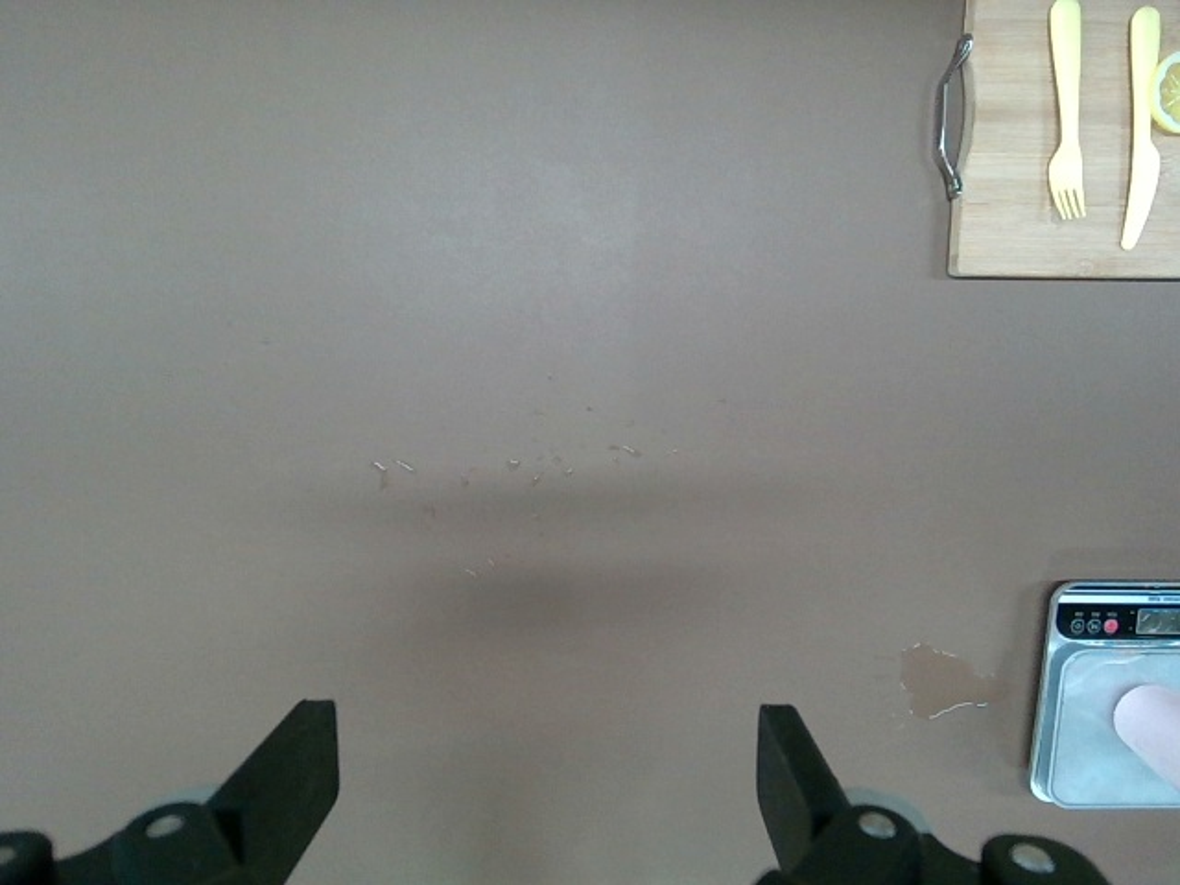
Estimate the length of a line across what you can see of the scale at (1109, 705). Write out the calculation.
Physical size ≈ 19.7 cm
Edge pixels: (1105, 581), (1105, 806)
Apparent size = 806 - 581 = 225 px
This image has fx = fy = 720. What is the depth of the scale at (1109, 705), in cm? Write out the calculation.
Distance = focal length * physical size / apparent size = 720 * 19.7 / 225 = 63.0 cm
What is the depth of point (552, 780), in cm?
62.7
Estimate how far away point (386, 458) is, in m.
0.577
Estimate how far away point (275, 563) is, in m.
0.587
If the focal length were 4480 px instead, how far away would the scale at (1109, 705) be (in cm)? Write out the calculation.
Distance = focal length * physical size / apparent size = 4480 * 19.7 / 225 = 392.2 cm
